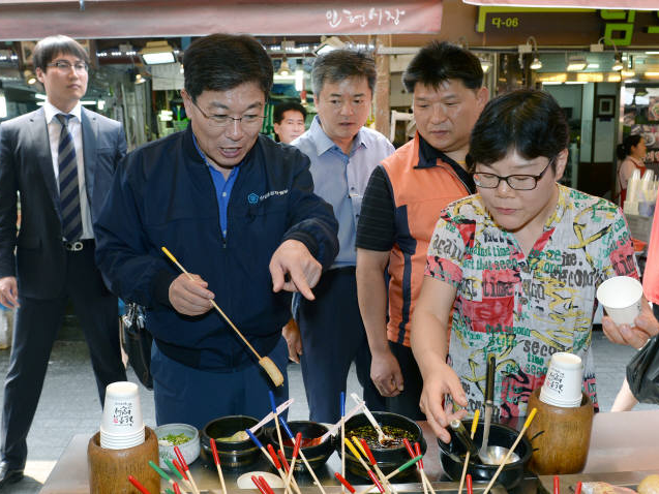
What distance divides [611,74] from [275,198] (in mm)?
6103

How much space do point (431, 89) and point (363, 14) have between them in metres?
0.86

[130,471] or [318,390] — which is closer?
[130,471]

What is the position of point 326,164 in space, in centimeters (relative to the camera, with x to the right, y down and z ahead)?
(-2, -40, 304)

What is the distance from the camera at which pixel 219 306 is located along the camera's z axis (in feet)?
6.54

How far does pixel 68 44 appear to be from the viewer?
3.10m

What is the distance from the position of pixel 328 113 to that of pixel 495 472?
7.00ft

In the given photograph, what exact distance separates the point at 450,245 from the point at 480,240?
0.27 ft

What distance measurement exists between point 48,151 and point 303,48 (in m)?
3.62

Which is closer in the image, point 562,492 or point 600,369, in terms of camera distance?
point 562,492

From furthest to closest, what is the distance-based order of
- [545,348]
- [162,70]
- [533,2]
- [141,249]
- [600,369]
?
[162,70], [600,369], [533,2], [141,249], [545,348]

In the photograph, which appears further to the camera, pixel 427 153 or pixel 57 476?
pixel 427 153

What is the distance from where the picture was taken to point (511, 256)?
1705 mm

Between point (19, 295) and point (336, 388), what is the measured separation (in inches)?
65.4

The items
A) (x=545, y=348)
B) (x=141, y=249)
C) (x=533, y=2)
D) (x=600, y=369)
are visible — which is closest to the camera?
(x=545, y=348)

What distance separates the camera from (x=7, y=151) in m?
3.08

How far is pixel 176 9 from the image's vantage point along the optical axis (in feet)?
9.77

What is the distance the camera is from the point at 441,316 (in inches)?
68.0

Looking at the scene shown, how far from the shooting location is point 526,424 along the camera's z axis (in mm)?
1261

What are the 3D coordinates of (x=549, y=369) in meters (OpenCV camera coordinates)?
(0.46, 0.26, 1.30)

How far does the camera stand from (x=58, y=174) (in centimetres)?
317

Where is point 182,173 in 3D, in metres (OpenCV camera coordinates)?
(-0.47, -0.24, 1.99)

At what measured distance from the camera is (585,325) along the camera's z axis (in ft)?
5.56
